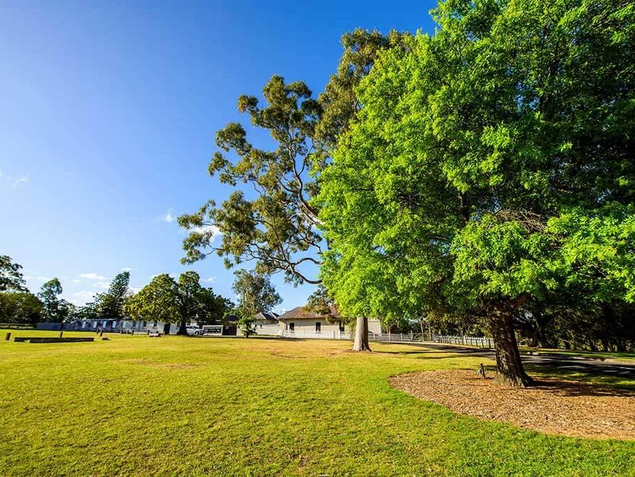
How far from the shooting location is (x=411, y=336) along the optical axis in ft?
151

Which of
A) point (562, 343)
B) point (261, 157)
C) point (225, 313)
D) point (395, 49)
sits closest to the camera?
point (395, 49)

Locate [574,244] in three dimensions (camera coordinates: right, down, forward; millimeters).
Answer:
(5261, 121, 6383)

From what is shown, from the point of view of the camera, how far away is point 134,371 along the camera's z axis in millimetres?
12115

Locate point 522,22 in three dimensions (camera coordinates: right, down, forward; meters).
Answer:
(5.31, -5.59, 8.10)

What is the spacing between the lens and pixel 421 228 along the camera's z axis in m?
9.38

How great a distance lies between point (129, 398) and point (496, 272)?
9702 millimetres

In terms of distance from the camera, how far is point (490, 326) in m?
11.8

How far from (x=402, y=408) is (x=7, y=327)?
236ft

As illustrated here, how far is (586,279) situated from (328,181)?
27.2 feet

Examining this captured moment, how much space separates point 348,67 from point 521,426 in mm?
24065

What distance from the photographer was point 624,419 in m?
7.45

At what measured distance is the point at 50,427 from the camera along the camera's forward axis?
6164mm

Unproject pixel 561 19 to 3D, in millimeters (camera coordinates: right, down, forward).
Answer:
(5837, -5237, 7476)

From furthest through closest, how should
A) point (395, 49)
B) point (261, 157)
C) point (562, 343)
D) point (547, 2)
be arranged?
point (562, 343)
point (261, 157)
point (395, 49)
point (547, 2)

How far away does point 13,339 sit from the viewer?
2781cm

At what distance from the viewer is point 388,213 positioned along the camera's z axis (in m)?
10.2

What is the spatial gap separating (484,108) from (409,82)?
8.62ft

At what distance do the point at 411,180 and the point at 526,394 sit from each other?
24.7 ft

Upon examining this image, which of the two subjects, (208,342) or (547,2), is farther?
(208,342)

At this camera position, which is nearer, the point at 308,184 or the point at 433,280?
the point at 433,280

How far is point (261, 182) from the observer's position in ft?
86.3

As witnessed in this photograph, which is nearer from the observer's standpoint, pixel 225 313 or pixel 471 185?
pixel 471 185
